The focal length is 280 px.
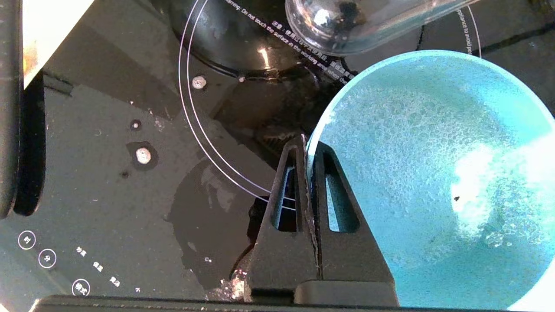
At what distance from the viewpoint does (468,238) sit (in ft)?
0.510

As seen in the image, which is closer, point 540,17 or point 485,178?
point 485,178

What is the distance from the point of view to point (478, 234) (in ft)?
0.503

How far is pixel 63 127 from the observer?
0.633 feet

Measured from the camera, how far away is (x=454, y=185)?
162mm

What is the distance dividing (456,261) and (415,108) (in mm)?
86

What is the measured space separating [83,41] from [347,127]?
192 mm

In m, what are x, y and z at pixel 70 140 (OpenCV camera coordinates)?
(-0.141, -0.015, 0.192)

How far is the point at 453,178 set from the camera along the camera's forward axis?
162 mm

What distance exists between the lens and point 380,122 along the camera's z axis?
15.5 cm

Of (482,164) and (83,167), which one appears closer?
(482,164)

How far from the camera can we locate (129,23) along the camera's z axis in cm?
20.0

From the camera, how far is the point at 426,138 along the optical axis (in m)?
0.160

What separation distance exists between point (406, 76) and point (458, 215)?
0.276 ft

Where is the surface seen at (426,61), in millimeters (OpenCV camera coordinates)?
(70, -47, 130)

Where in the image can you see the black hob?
[130, 173]

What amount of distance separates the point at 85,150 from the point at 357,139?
17.9 centimetres

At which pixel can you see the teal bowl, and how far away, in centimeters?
[433,173], 16.3 centimeters
